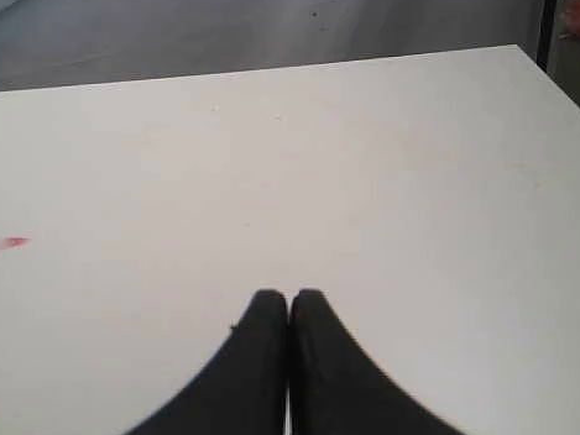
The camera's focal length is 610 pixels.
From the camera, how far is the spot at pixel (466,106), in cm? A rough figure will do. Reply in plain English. That's 57cm.
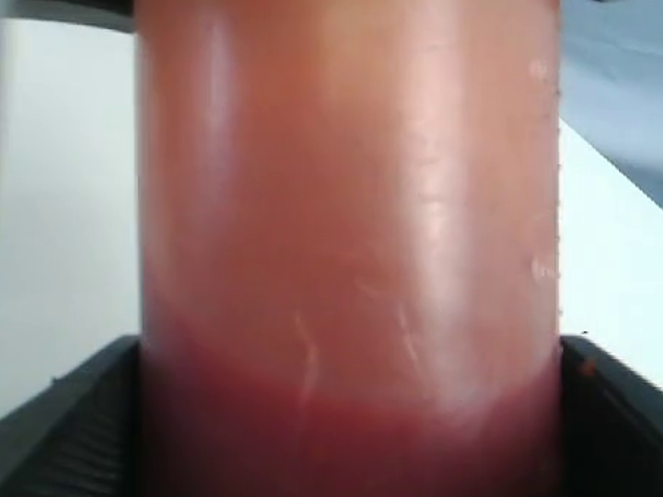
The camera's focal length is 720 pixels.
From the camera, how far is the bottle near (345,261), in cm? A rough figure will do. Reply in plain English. That's 9cm.
